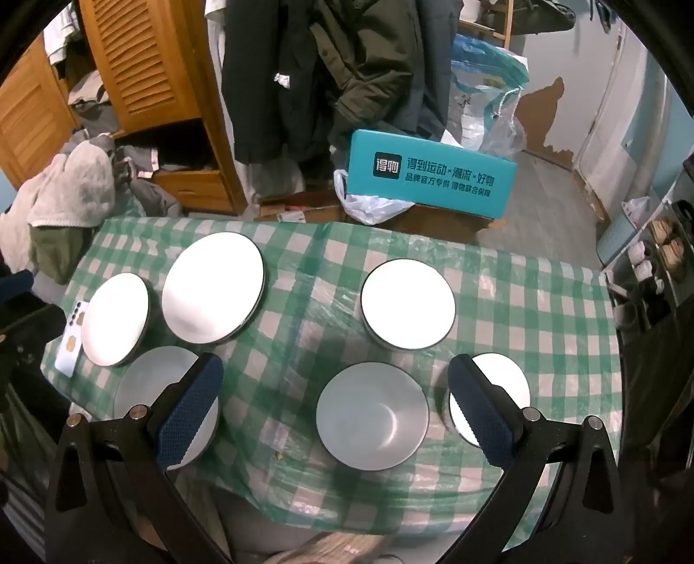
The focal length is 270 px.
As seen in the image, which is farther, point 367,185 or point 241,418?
point 367,185

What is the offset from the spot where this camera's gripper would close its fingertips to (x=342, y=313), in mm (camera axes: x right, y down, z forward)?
(6, 5, 206)

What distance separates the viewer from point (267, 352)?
1.018ft

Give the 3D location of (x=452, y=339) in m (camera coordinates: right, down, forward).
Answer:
(0.152, 0.078, 0.324)

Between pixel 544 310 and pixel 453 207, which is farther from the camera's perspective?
pixel 453 207

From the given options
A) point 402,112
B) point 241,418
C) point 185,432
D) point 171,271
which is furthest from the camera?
point 402,112

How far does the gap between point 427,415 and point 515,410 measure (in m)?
0.194

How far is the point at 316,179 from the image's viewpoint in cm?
85.0

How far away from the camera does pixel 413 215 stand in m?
0.542

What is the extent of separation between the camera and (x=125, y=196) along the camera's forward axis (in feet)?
1.737

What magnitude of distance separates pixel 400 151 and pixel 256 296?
0.354 metres

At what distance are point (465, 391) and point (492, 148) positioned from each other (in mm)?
531

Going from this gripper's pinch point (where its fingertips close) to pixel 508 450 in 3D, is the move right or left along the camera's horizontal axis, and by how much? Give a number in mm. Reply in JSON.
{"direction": "right", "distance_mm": 47}

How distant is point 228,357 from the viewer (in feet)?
1.025

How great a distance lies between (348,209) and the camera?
1.724 feet

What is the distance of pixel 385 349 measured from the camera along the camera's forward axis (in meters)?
0.316

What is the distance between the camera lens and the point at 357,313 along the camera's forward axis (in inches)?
13.28

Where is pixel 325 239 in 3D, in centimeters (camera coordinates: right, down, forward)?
(-1.6, -5.9, 38.3)

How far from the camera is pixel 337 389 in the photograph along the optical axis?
25.7 centimetres

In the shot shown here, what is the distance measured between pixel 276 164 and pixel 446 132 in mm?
507

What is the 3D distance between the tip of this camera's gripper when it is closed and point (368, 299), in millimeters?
161

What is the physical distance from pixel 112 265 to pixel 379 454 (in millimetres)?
577

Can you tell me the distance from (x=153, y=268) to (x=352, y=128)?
1.435 feet

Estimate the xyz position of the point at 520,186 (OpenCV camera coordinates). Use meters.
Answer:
(0.877, -0.447, 1.001)

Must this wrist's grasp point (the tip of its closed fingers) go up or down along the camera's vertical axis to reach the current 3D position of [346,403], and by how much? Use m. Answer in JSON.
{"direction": "down", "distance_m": 0.101}

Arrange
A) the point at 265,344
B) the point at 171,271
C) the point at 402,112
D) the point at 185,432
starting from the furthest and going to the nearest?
the point at 402,112 → the point at 171,271 → the point at 265,344 → the point at 185,432

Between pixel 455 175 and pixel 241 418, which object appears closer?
pixel 241 418
